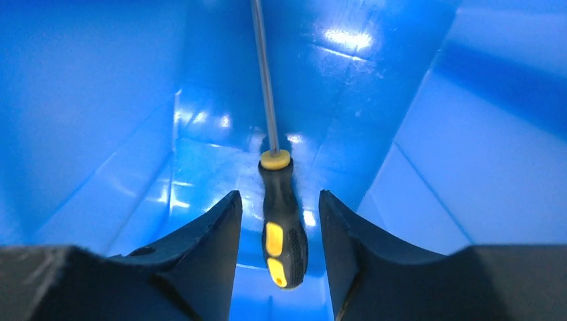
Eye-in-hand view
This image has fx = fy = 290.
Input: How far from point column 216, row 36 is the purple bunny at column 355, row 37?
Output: I don't see any purple bunny in this image.
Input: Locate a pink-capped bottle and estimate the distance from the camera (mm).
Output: I can't answer that: there isn't a pink-capped bottle in the photo.
Input: From this vantage point, how far off is point column 263, row 92?
Output: about 158 mm
Input: Depth check: is the screwdriver at column 282, row 228 in front of point column 384, row 67 from the camera's point of view? Answer yes or no.
Output: no
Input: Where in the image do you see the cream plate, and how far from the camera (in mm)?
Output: I can't answer that: there isn't a cream plate in the photo.
